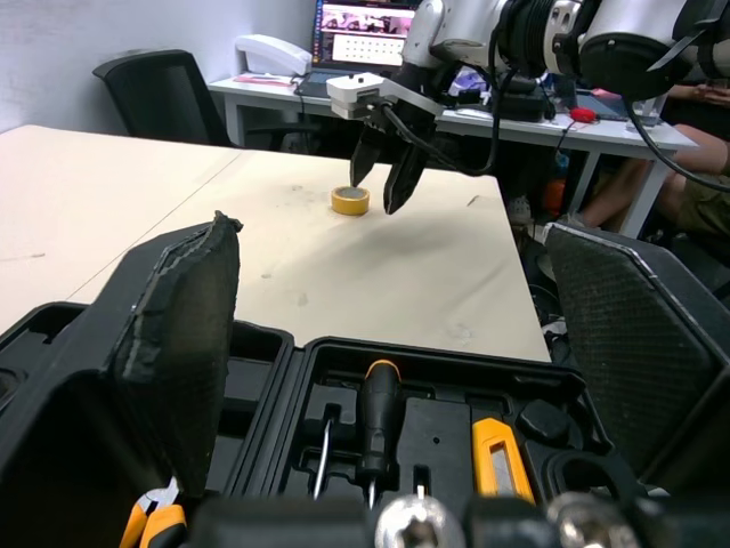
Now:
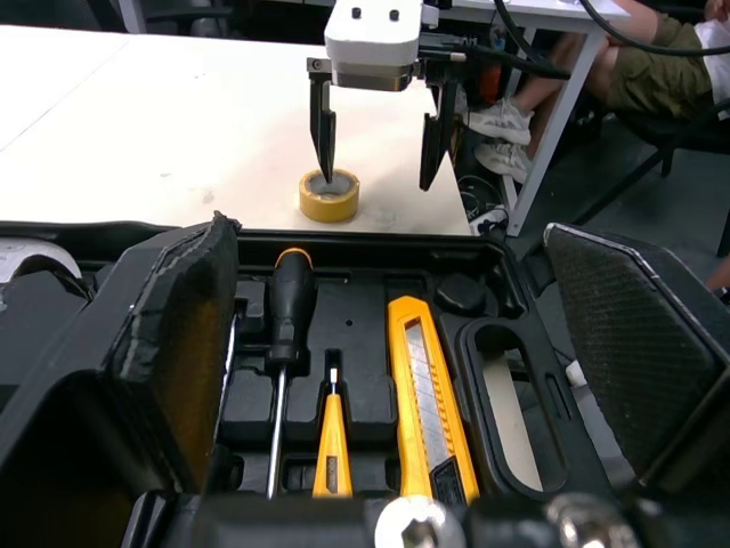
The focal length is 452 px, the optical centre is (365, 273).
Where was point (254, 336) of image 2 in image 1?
[345, 442]
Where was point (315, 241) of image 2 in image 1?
[403, 354]
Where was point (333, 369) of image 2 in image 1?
[420, 486]
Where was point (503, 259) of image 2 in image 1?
[586, 390]
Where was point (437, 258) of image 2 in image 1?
[519, 382]
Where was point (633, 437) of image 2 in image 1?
on the gripper
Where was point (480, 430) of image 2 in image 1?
out of view
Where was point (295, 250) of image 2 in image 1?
[385, 362]
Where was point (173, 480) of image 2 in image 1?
on the gripper
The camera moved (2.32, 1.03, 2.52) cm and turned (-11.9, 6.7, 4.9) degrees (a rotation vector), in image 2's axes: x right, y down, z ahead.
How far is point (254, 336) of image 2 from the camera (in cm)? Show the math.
In image 1: (345, 442)
Lens distortion: small
With the camera's turn undone = (345, 442) rotated by (11.9, -6.7, -4.9) degrees = (304, 346)
Parallax in x = 304 - 254 = 50 px
Pixels from centre = 304 - 365 = -61 px
Depth = (focal length * move right - pixels from centre * move ahead) / parallax = (452 * 2.32 - (-61) * 2.52) / 50 = (1048.64 - (-153.72)) / 50 = 1202.36 / 50 = 24.0 cm
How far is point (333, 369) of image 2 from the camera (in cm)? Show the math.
In image 1: (420, 486)
Lens distortion: small
With the camera's turn undone = (420, 486) rotated by (11.9, -6.7, -4.9) degrees = (378, 376)
Parallax in x = 378 - 333 = 45 px
Pixels from centre = 378 - 365 = 13 px
Depth = (focal length * move right - pixels from centre * move ahead) / parallax = (452 * 2.32 - 13 * 2.52) / 45 = (1048.64 - 32.76) / 45 = 1015.88 / 45 = 22.6 cm
